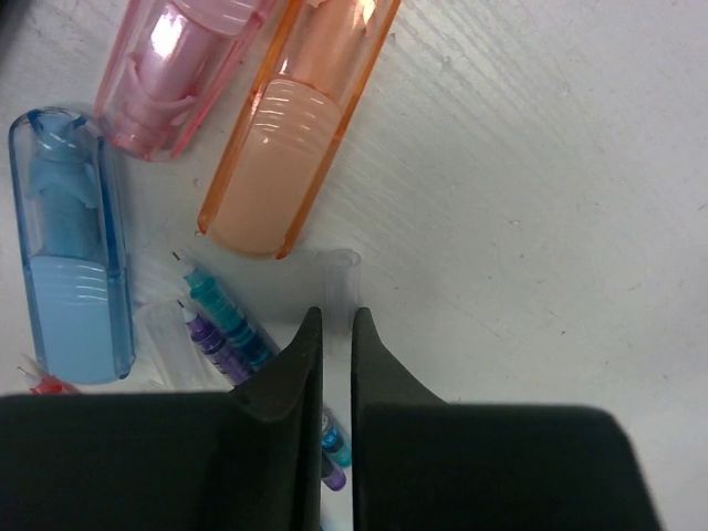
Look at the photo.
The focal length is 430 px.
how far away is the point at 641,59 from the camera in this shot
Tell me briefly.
Measured from the camera, the point at 641,59 is 11.9 cm away.

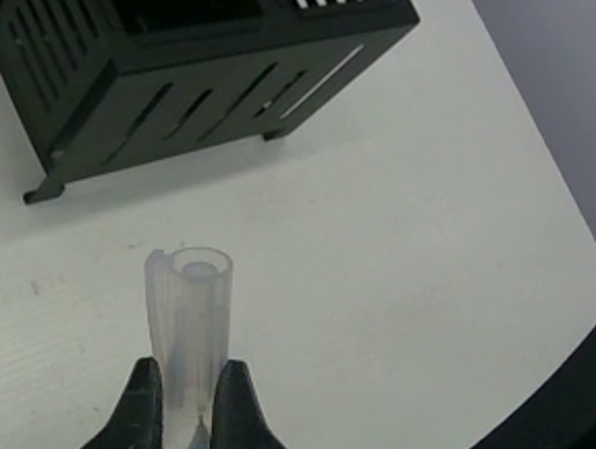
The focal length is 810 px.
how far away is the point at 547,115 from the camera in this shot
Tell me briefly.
Measured from the camera, the point at 547,115 is 74.7 cm away.

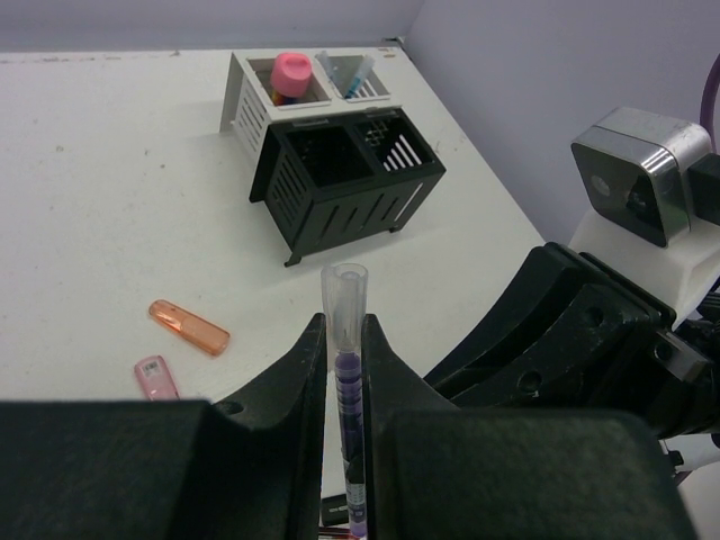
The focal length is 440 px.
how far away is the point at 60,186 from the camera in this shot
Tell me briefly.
Measured from the camera, the point at 60,186 is 47.6 cm away.

